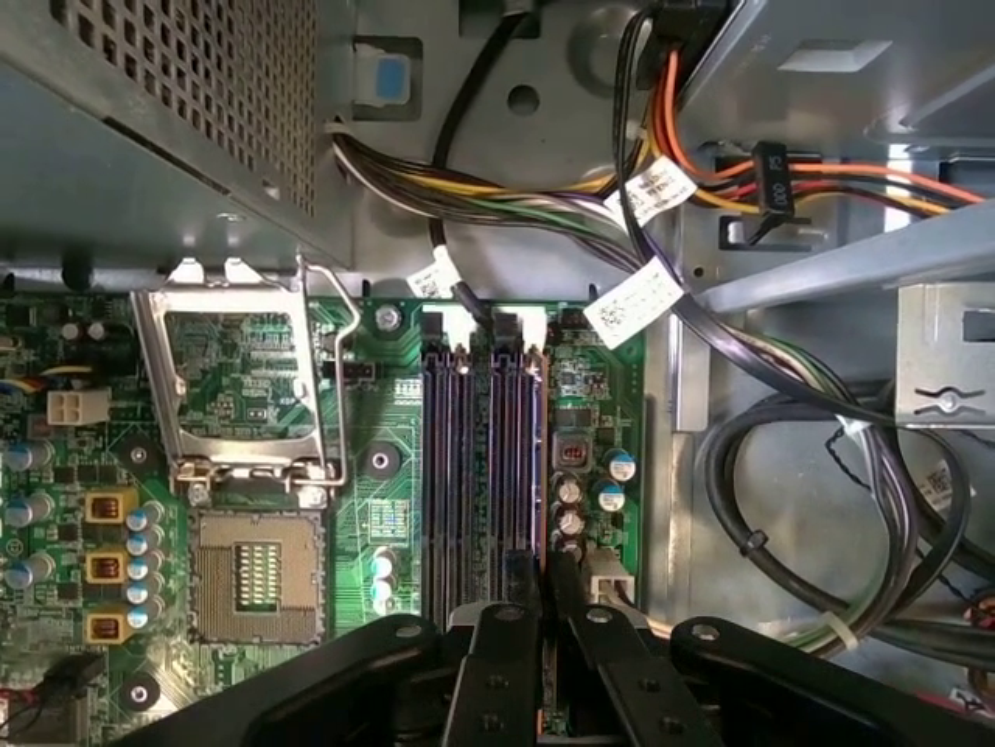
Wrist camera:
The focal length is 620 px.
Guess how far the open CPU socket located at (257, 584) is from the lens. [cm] 19.0
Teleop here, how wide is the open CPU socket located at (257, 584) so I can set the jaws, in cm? 4.0
